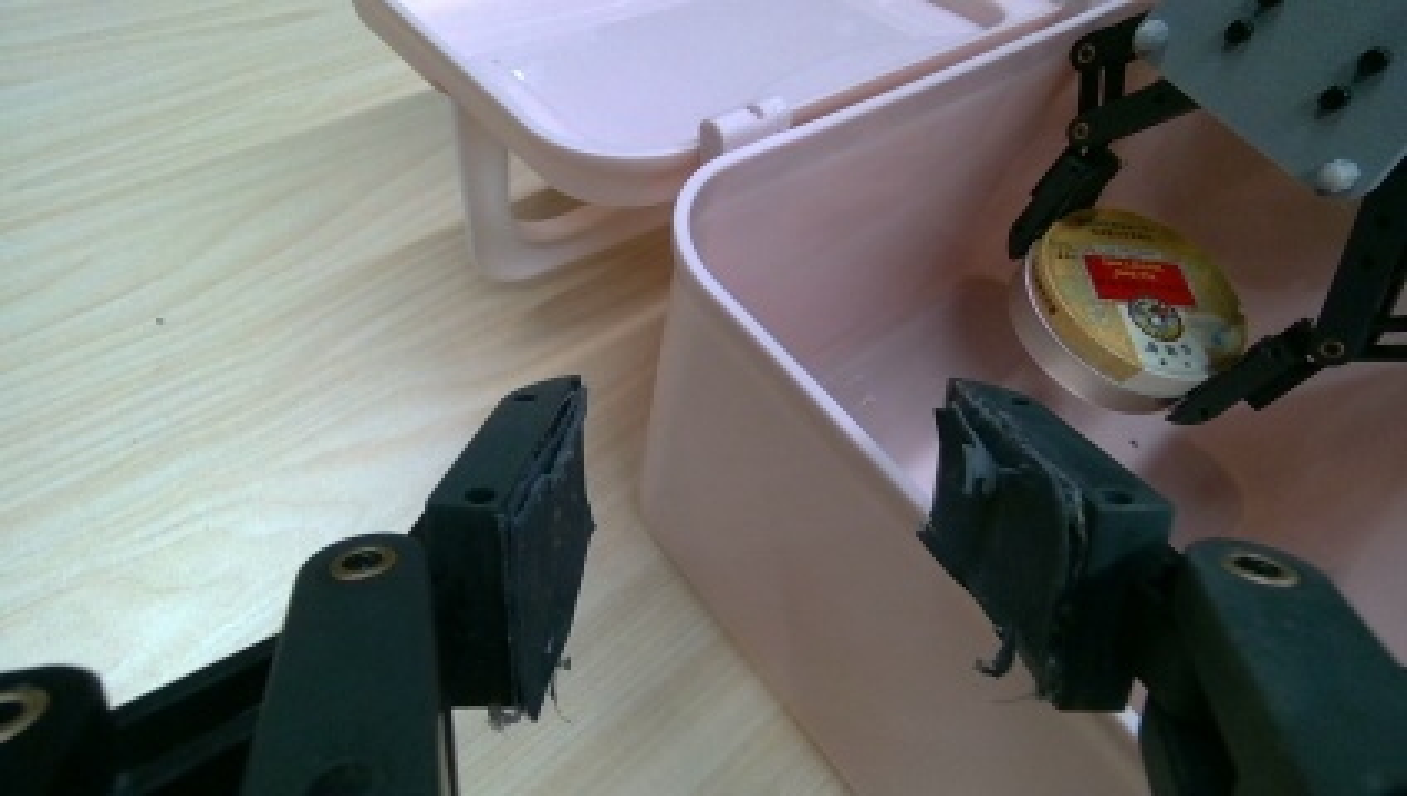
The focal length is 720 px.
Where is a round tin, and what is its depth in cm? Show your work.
Position in the image: (1126, 306)
Edge pixels: (1046, 234), (1193, 382)
Size in the image = sqrt((1193 - 1046)^2 + (382 - 234)^2) = 209 px
Real size: about 6.3 cm
Distance from the camera = focal length * real size / size in the image = 720 * 6.3 / 209 = 21.7 cm
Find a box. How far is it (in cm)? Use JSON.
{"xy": [837, 300], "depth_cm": 25.4}
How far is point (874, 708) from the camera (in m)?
0.169
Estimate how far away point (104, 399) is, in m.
0.230
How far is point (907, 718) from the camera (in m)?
0.158
